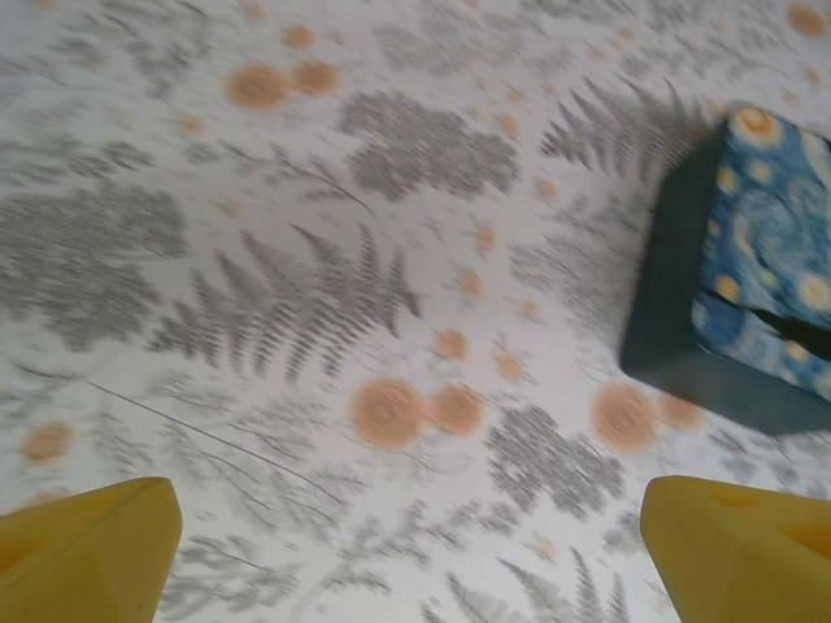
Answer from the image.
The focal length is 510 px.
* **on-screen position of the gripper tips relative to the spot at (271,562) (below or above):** Above.
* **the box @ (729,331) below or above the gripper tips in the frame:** Above.
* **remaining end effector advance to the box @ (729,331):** 0.16 metres.
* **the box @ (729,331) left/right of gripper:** Right.
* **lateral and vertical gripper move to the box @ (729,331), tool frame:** 0.16 metres right / 0.05 metres down.
